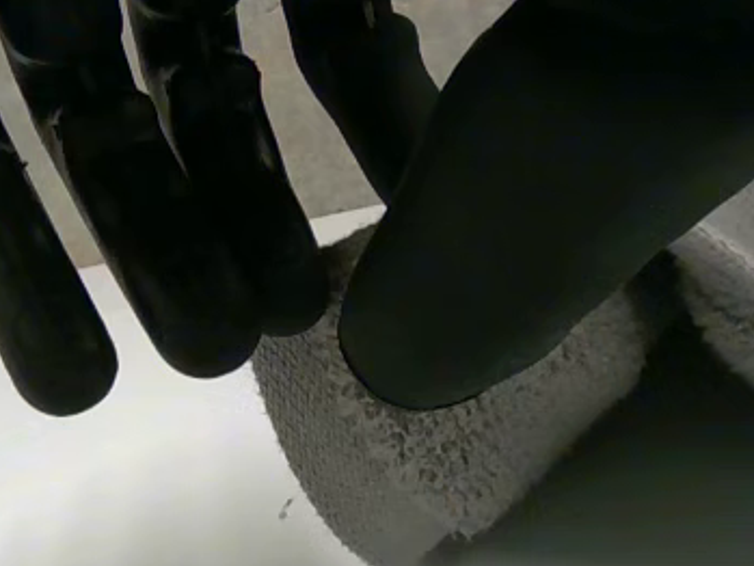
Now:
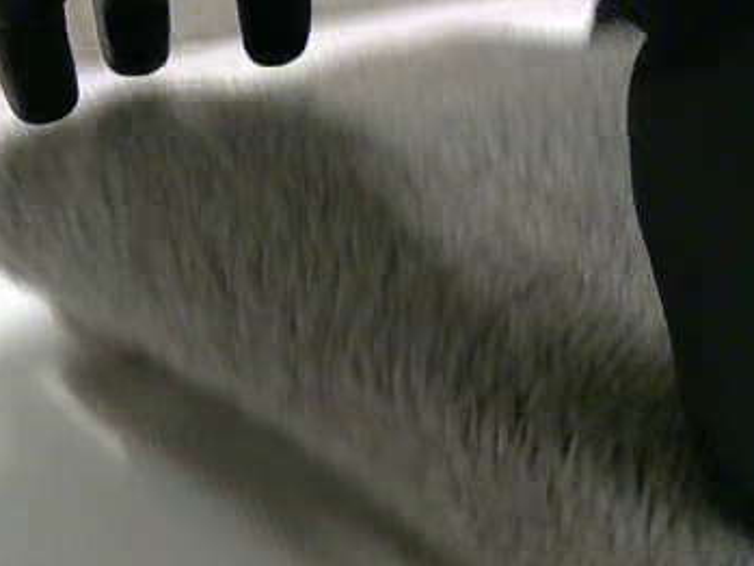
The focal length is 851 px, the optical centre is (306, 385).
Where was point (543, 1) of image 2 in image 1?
out of view
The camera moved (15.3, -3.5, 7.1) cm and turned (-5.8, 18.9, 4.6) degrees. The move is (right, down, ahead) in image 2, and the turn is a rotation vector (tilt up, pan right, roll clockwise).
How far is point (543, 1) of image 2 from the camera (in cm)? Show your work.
Same point in image 1: out of view, so can't triangulate
Depth by eye ≈ 65.3 cm
